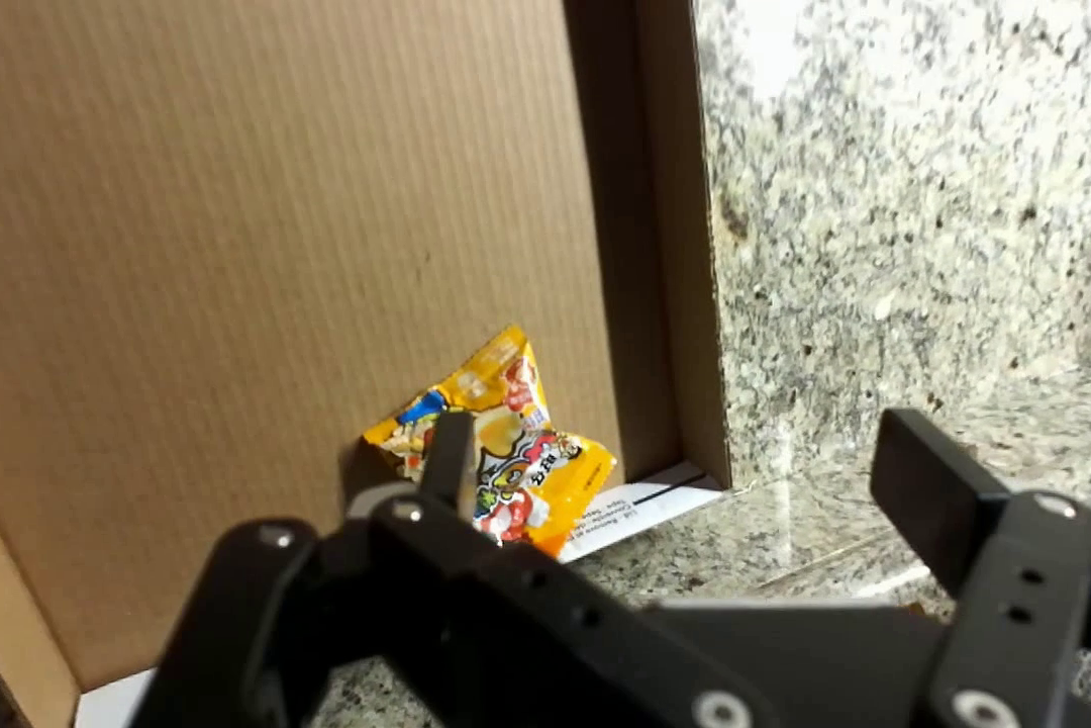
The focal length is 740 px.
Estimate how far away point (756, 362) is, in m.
0.43
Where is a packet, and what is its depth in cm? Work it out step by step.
Location: (543, 468)
Opposite edges: (441, 382), (561, 546)
Span in the image = √((561 - 441)² + (546 - 382)²) = 203 px
Physical span ≈ 9.5 cm
Distance from the camera = focal length · physical span / span in the image = 740 · 9.5 / 203 = 34.6 cm
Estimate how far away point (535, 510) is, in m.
0.34
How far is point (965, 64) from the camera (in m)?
0.43
